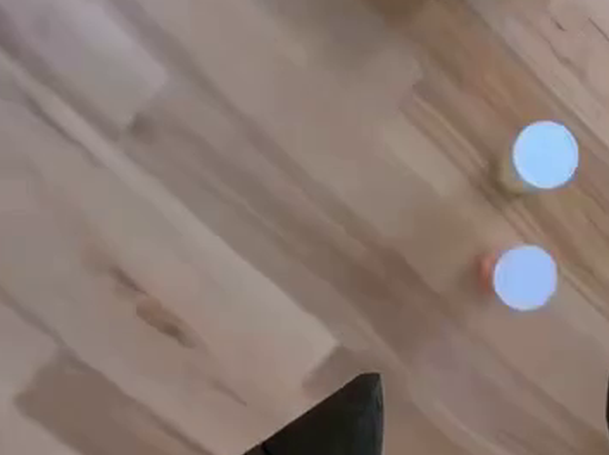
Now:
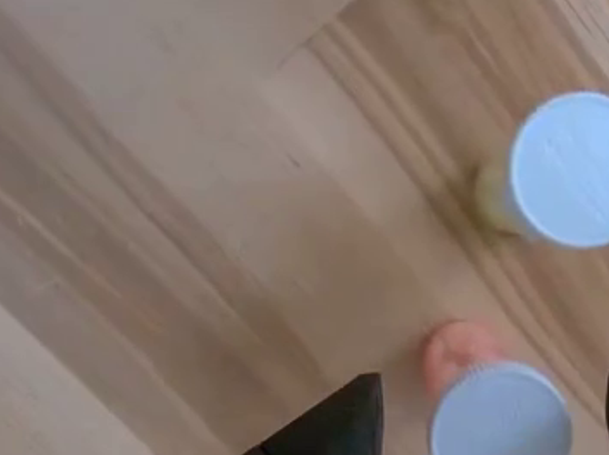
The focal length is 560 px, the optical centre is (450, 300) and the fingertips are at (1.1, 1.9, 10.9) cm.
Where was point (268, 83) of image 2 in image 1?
[379, 131]
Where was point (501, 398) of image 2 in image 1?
[524, 255]
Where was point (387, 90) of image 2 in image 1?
[444, 127]
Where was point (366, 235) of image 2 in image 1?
[440, 204]
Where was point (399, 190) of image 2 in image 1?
[456, 179]
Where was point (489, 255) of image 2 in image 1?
[509, 207]
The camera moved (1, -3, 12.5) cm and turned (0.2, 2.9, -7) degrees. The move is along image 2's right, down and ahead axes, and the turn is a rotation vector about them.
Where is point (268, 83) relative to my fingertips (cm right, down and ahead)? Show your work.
Same point in image 1: (379, 131)
Lens distortion: small
Without the rotation = (379, 131) rotated by (-0.2, -2.9, 7) degrees = (371, 123)
Parallax in x = 371 - 268 = 103 px
Pixels from centre = 371 - 450 = -79 px
Depth = (focal length · move right - pixels from centre · move ahead) / parallax = (560 · 1 - (-79) · 12.5) / 103 = (560 - (-987.5)) / 103 = 1547.5 / 103 = 15.0 cm
Right of the camera = (x - centre x) · depth / focal length = (268 - 450) · 15.0 / 560 = -4.9 cm
Down from the camera = (y - centre y) · depth / focal length = (83 - 300) · 15.0 / 560 = -5.8 cm
From the fingertips = (right, down, depth) - fingertips = (-4.9, -5.8, 15.0) - (1.1, 1.9, 10.9) = (-6.0, -7.7, 4.1) cm
Between the fingers? no
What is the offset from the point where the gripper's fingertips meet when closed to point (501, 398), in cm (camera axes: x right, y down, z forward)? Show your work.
Same point in image 1: (524, 255)
Lens distortion: small
Without the rotation = (524, 255) rotated by (-0.2, -2.9, 7) degrees = (500, 265)
Parallax in y = 265 - 398 = -133 px
Pixels from centre = 265 - 300 = -35 px
Depth = (focal length · move down - pixels from centre · move ahead) / parallax = (560 · (-3) - (-35) · 12.5) / (-133) = (-1680 - (-437.5)) / (-133) = -1242.5 / (-133) = 9.3 cm
Right of the camera = (x - centre x) · depth / focal length = (501 - 450) · 9.3 / 560 = 0.8 cm
Down from the camera = (y - centre y) · depth / focal length = (398 - 300) · 9.3 / 560 = 1.6 cm
From the fingertips = (right, down, depth) - fingertips = (0.8, 1.6, 9.3) - (1.1, 1.9, 10.9) = (-0.3, -0.3, -1.6) cm
Between the fingers? yes
